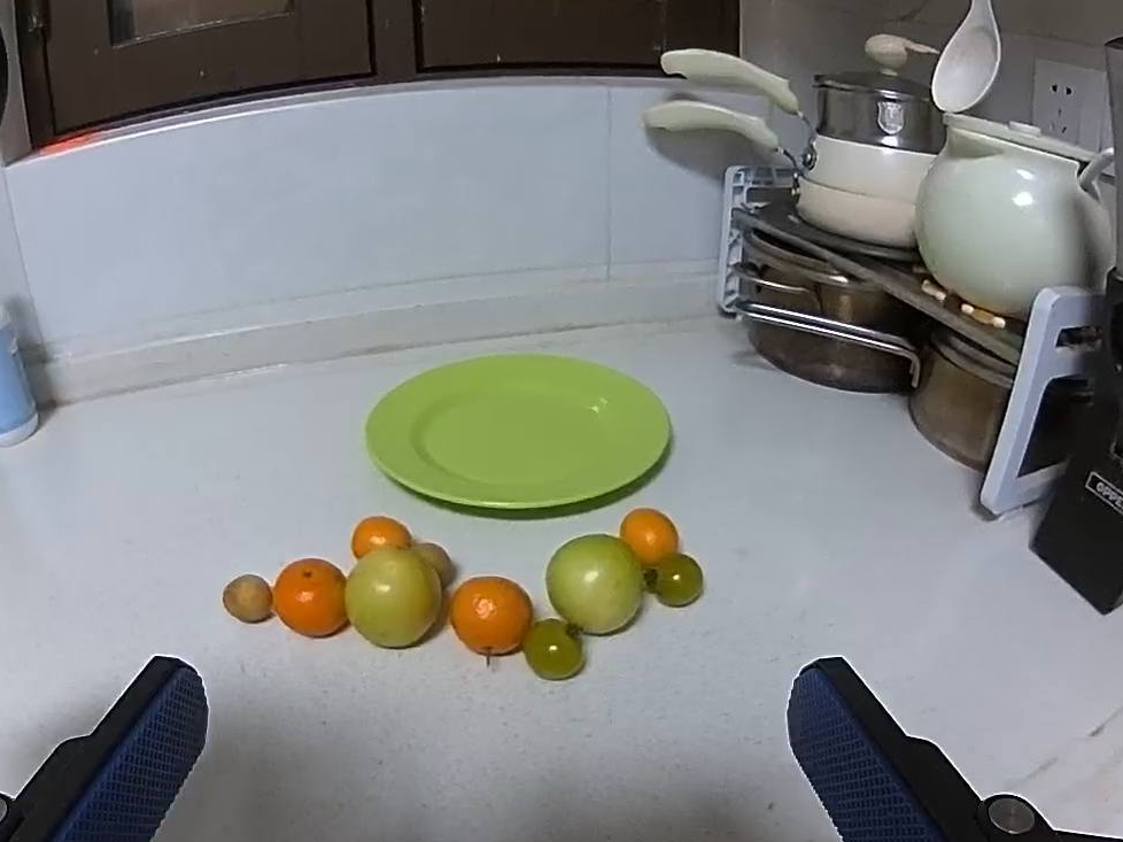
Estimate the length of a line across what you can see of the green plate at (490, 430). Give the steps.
Actual size ≈ 22.0 cm
Opposite edges: (365, 433), (670, 433)
Apparent size = 670 - 365 = 305 px
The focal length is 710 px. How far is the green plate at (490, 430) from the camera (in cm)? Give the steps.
Distance = focal length * actual size / apparent size = 710 * 22.0 / 305 = 51.2 cm
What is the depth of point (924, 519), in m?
0.424
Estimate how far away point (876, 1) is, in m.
0.522
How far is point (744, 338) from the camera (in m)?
0.695
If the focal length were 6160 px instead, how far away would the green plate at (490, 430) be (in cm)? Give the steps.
Distance = focal length * actual size / apparent size = 6160 * 22.0 / 305 = 444.3 cm
